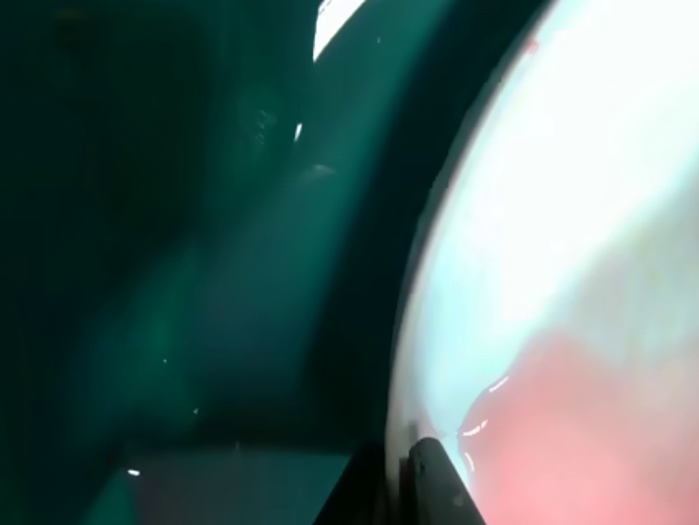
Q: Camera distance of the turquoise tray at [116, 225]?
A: Approx. 7.8 cm.
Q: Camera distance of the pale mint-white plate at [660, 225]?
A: Approx. 9.4 cm.
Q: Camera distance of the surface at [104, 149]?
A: Approx. 7.5 cm.
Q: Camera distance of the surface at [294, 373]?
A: Approx. 9.0 cm.
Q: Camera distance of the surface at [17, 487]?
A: Approx. 9.0 cm.
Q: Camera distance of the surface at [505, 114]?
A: Approx. 8.2 cm.
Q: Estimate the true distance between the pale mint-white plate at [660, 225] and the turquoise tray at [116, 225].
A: Approx. 9.2 cm.
